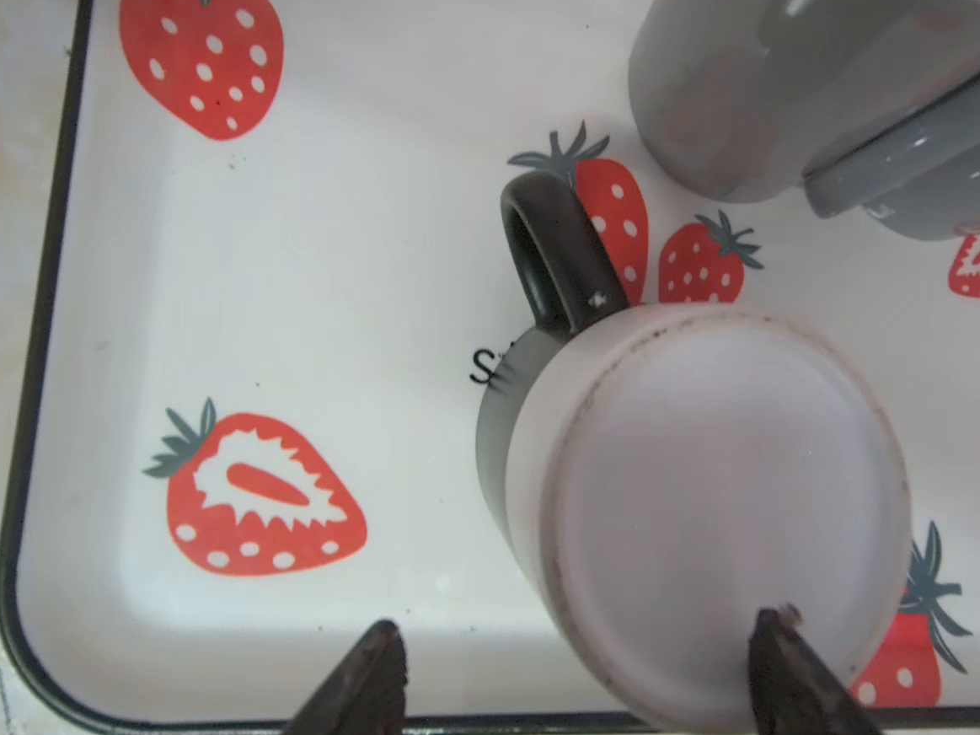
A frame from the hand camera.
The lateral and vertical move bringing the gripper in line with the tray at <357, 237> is 7 cm to the left and 3 cm up.
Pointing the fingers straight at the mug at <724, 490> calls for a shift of 3 cm to the right and 2 cm up.
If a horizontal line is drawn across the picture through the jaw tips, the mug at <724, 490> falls above it.
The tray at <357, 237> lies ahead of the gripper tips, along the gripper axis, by 12 cm.
